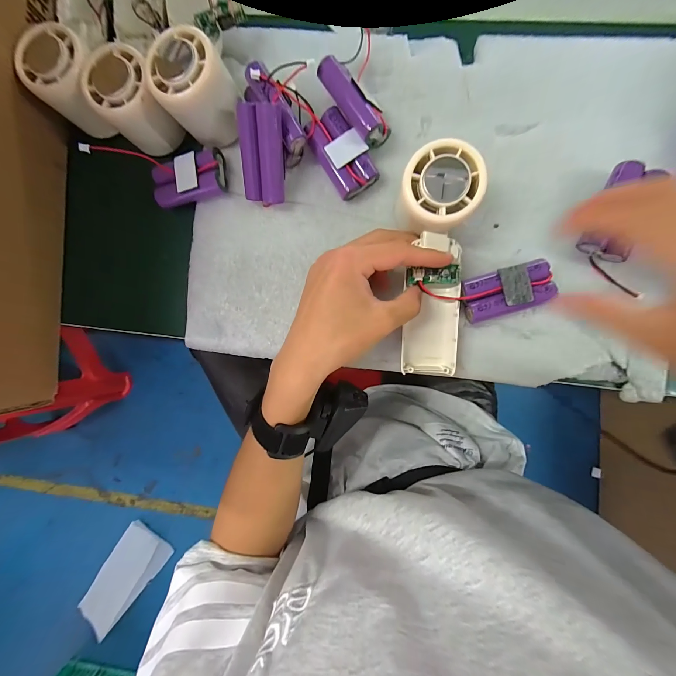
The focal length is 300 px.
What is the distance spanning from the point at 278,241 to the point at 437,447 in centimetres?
28.9

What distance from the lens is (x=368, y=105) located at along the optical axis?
0.727 feet

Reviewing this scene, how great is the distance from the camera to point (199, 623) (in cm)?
21.4

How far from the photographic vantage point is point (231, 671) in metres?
0.19

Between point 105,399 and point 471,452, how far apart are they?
1136 millimetres

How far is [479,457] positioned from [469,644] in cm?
21.7

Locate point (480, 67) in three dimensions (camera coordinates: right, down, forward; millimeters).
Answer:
(116, -222, 242)

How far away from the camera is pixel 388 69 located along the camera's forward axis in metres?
0.25

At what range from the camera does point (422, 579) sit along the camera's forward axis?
8.41 inches

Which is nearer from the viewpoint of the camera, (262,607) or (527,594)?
(527,594)

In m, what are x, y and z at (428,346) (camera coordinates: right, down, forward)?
(0.076, 0.007, 0.250)

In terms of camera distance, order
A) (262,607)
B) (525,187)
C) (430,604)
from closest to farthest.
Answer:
(430,604), (262,607), (525,187)

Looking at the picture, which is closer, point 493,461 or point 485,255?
point 485,255

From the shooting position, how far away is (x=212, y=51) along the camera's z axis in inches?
8.11

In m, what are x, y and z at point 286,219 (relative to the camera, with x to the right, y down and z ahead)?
(-0.045, -0.104, 0.258)

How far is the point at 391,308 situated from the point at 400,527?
0.596 feet

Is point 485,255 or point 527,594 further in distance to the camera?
point 485,255

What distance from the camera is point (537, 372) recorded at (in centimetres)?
24.6

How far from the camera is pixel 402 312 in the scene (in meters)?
0.21

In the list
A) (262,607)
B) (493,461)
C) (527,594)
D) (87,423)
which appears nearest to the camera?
(527,594)

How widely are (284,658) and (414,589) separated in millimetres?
90

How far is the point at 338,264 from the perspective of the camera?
0.636 ft

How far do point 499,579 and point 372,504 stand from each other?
0.11 m
